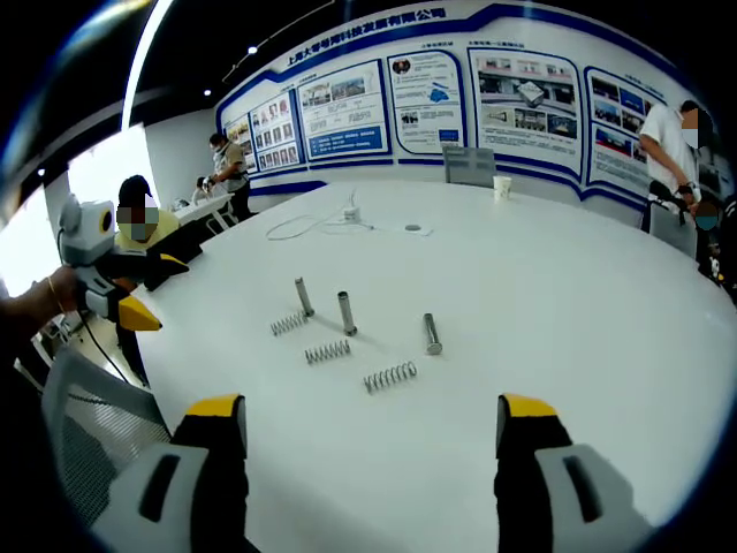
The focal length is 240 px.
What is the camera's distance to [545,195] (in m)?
1.60

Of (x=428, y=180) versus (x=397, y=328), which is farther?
(x=428, y=180)

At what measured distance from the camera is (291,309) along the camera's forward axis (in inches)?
13.70

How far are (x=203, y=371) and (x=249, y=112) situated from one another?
13.468 feet

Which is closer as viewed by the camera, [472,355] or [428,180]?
[472,355]

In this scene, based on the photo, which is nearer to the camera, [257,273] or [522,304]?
[522,304]

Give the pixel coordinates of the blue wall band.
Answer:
(362, 44)

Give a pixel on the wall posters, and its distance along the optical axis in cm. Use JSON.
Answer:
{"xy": [347, 110], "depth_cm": 209.3}

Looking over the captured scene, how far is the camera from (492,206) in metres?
0.68

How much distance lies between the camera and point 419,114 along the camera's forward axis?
5.870 ft

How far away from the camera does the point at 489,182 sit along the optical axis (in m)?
1.61

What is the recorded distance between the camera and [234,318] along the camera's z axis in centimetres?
34.2

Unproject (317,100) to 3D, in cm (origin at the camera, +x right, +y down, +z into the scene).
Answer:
(-64.8, -215.1, 217.0)

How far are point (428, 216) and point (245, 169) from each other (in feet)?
8.05

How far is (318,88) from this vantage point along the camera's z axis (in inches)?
80.81

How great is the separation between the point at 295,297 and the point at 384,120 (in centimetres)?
232.3

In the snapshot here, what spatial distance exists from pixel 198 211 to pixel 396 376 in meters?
2.29

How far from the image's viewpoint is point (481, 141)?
165.9 cm

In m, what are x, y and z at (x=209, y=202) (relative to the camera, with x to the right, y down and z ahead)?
(-1.571, -0.797, 1.837)
